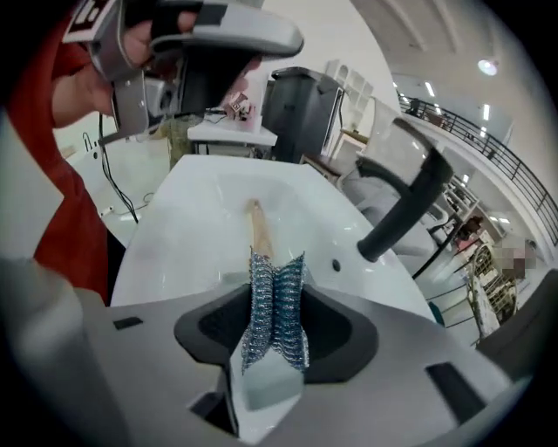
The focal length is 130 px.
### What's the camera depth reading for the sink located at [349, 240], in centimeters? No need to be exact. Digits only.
21

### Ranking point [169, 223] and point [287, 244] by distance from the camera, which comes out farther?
point [287, 244]

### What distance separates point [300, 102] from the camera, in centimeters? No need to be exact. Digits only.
77

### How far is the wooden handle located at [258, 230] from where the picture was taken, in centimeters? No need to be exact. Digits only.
27

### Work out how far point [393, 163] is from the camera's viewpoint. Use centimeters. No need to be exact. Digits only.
52

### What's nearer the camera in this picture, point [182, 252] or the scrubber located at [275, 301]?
scrubber located at [275, 301]

